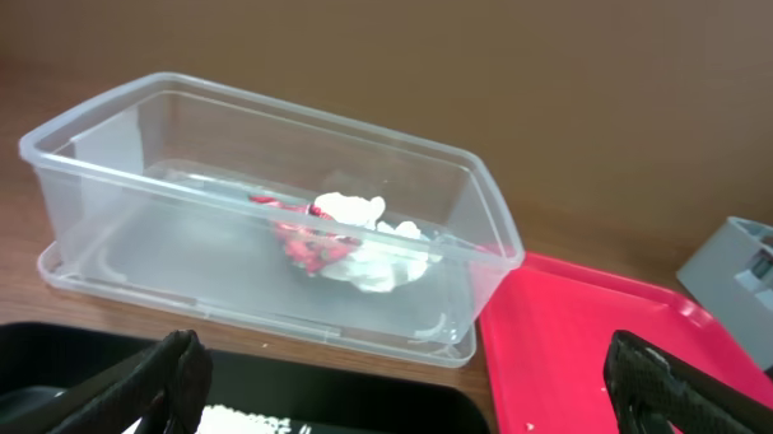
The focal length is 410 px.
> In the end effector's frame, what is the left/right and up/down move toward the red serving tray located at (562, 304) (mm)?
You'd move 157 mm to the right and 204 mm down.
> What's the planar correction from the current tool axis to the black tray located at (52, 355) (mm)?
In the gripper's own frame, pointing the fingers straight at the black tray located at (52, 355) calls for a shift of 183 mm to the left and 90 mm down.
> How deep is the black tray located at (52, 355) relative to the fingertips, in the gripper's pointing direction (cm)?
I'd say 8 cm.
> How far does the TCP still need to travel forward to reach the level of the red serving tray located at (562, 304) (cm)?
Approximately 26 cm.
